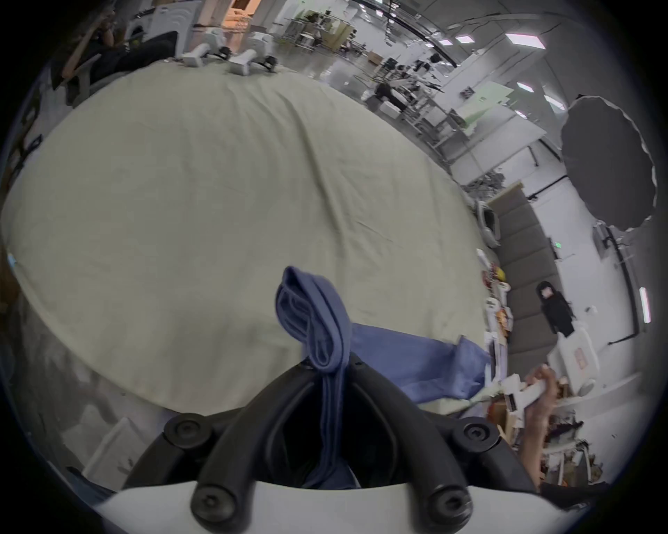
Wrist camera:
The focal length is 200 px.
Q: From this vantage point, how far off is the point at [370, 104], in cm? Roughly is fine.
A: Roughly 246 cm
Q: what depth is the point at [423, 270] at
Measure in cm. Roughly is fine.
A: Roughly 45 cm
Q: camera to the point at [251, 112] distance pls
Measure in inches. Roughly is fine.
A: Roughly 14 in
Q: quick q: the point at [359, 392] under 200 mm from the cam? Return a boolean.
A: True
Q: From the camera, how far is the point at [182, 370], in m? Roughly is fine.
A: Roughly 0.16 m
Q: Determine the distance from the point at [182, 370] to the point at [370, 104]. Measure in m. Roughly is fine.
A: Roughly 3.69 m
